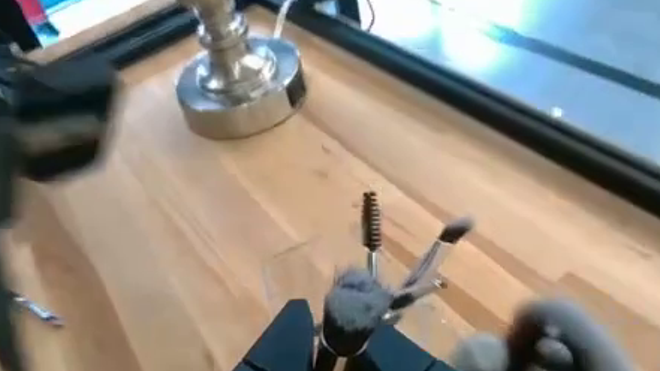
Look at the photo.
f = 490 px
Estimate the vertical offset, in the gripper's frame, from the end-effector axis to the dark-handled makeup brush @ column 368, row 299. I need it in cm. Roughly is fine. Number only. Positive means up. 2
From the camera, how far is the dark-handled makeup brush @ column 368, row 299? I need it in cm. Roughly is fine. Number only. 7
